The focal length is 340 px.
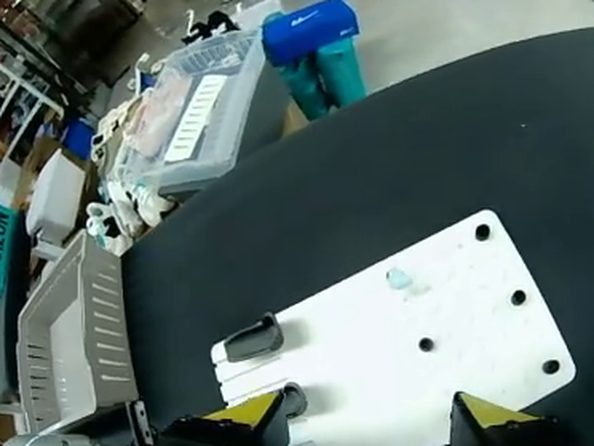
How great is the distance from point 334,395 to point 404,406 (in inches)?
2.33

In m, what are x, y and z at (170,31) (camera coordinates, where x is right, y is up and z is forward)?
(-1.422, 2.016, 2.961)

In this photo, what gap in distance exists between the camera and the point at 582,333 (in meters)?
0.180

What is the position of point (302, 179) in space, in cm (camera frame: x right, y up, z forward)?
(0.5, 4.6, 35.6)

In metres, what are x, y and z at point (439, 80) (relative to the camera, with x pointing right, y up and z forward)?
(0.151, 0.166, 0.332)

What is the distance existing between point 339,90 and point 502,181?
1.111 m

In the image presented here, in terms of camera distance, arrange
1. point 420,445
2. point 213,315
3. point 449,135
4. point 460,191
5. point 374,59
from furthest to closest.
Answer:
point 374,59 → point 213,315 → point 449,135 → point 460,191 → point 420,445

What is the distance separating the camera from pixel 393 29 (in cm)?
151.0

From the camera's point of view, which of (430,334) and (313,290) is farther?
(313,290)

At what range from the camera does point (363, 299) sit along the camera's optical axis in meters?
0.269

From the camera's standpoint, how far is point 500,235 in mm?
236

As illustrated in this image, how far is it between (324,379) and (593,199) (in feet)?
0.949

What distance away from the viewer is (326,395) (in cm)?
25.1

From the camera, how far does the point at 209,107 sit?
2.276 feet

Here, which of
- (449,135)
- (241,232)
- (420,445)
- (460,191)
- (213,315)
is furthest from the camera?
(241,232)

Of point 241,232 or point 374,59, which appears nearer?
point 241,232

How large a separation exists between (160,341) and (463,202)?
36.9 cm

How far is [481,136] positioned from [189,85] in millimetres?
716

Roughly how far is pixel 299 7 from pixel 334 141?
2157 mm

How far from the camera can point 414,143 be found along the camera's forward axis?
0.313 metres

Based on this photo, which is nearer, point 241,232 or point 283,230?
point 283,230

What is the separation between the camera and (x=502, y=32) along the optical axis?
1.230 m

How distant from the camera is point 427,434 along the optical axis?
0.668ft
